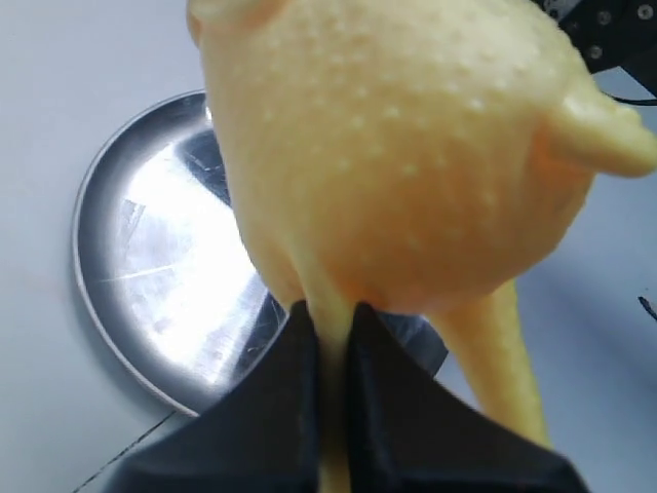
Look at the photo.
(1) Say the depth of pixel (650, 226). I need it in inches.
Solution: ~20.0 in
(2) Pixel (163, 173) vs pixel (425, 114), which is nearer the lens?
Solution: pixel (425, 114)
(3) Tell me the distance from the viewpoint to pixel (610, 458). I need it in inches.
Solution: ~13.9 in
(4) Pixel (141, 310) and pixel (509, 195): which is further from the camera?
Solution: pixel (141, 310)
(5) Could you check if pixel (137, 152) is closer to the camera than 20 in? Write 1 for yes and 0 for no.
Solution: 1
(6) Find the real distance, not the image one, between pixel (425, 114) and pixel (137, 152). I need it in inches.
Solution: ~11.0 in
